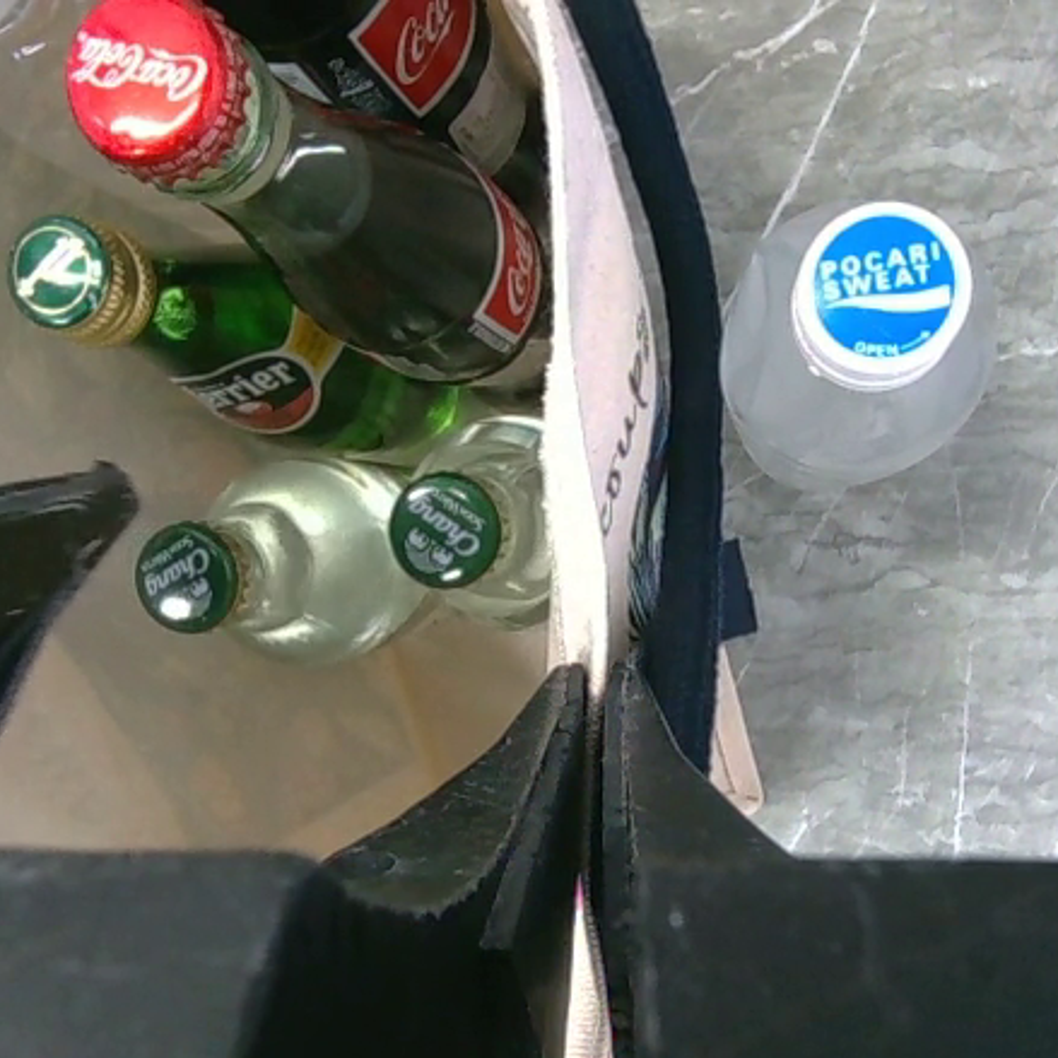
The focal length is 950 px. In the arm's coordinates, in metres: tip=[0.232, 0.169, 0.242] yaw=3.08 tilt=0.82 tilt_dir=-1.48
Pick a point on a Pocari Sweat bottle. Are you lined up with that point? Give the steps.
Pocari Sweat bottle: pixel (856, 360)
Spot straight below the gripper: (717, 583)
Gap right in the picture ≈ 0.041 m
Gap up in the picture ≈ 0.055 m
Picture right, in the arm's axes = (cos(yaw), sin(yaw)) = (cos(3.08), sin(3.08)) = (-0.998, 0.062)
Picture up, in the arm's axes = (-sin(yaw), cos(yaw)) = (-0.062, -0.998)
Move = gap right × picture right + gap up × picture up = 0.041 × (-0.998, 0.062) + 0.055 × (-0.062, -0.998) = (-0.044, -0.052) m
Goal = tip + move = (0.232, 0.169) + (-0.044, -0.052) = (0.188, 0.117) m
Length of the move = √((-0.044)² + (-0.052)²) = 0.068 m
Lined up (within 0.02 m)? 0.068 ≥ 0.02, so no
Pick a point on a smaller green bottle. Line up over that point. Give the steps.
Smaller green bottle: pixel (218, 319)
Spot straight below the gripper: (717, 583)
Gap right in the picture ≈ -0.118 m
Gap up in the picture ≈ 0.079 m
Picture right, in the arm's axes = (cos(yaw), sin(yaw)) = (cos(3.08), sin(3.08)) = (-0.998, 0.062)
Picture up, in the arm's axes = (-sin(yaw), cos(yaw)) = (-0.062, -0.998)
Move = gap right × picture right + gap up × picture up = -0.118 × (-0.998, 0.062) + 0.079 × (-0.062, -0.998) = (0.113, -0.086) m
Goal = tip + move = (0.232, 0.169) + (0.113, -0.086) = (0.345, 0.083) m
Length of the move = √(0.113² + (-0.086)²) = 0.142 m
Lined up already (within 0.02 m)? 0.142 ≥ 0.02, so no
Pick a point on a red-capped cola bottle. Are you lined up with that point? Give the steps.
Red-capped cola bottle: pixel (396, 242)
Spot straight below the gripper: (717, 583)
Gap right in the picture ≈ -0.054 m
Gap up in the picture ≈ 0.086 m
Picture right, in the arm's axes = (cos(yaw), sin(yaw)) = (cos(3.08), sin(3.08)) = (-0.998, 0.062)
Picture up, in the arm's axes = (-sin(yaw), cos(yaw)) = (-0.062, -0.998)
Move = gap right × picture right + gap up × picture up = -0.054 × (-0.998, 0.062) + 0.086 × (-0.062, -0.998) = (0.049, -0.089) m
Goal = tip + move = (0.232, 0.169) + (0.049, -0.089) = (0.281, 0.080) m
Length of the move = √(0.049² + (-0.089)²) = 0.102 m
Lined up (within 0.02 m)? 0.102 ≥ 0.02, so no
